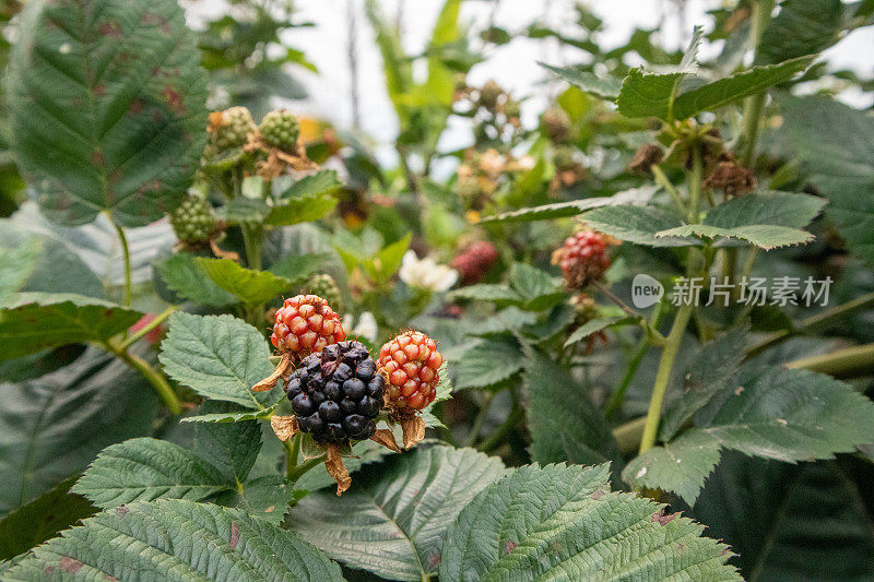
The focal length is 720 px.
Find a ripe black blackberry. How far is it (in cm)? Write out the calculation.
Location: (337, 393)
Opposite edges: (326, 442), (350, 341)
Span in the image = sqrt((350 - 326)**2 + (442 - 341)**2) = 104 px
True span ~ 2.2 cm
Distance = focal length * true span / span in the image = 720 * 2.2 / 104 = 15.2 cm
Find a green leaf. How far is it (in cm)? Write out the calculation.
Location: (574, 532)
Opposite edges: (453, 523), (727, 547)
Span in the image = sqrt((727 - 453)**2 + (547 - 523)**2) = 275 px
True span ~ 6.3 cm
Distance = focal length * true span / span in the image = 720 * 6.3 / 275 = 16.5 cm
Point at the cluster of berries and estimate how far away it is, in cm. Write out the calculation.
Location: (583, 258)
Opposite edges: (565, 282), (602, 234)
Span in the image = sqrt((602 - 565)**2 + (282 - 234)**2) = 61 px
True span ~ 2.1 cm
Distance = focal length * true span / span in the image = 720 * 2.1 / 61 = 24.8 cm
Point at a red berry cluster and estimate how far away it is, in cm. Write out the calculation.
Location: (410, 370)
Opposite edges: (409, 411), (412, 331)
Span in the image = sqrt((412 - 409)**2 + (411 - 331)**2) = 80 px
True span ~ 1.8 cm
Distance = focal length * true span / span in the image = 720 * 1.8 / 80 = 16.2 cm
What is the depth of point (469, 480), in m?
0.193
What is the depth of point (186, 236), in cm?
24.4
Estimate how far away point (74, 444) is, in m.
0.243
